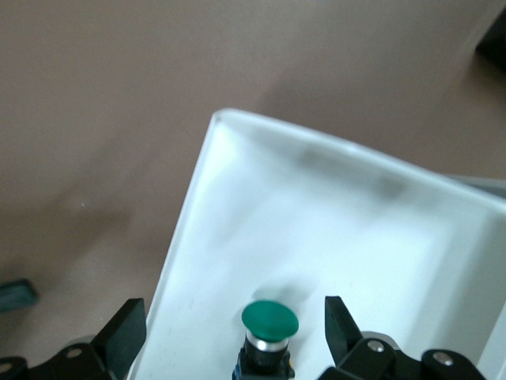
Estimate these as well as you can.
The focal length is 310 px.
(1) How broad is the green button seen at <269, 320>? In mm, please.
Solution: 31 millimeters
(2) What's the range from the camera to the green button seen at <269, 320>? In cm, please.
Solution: 19.8 centimeters
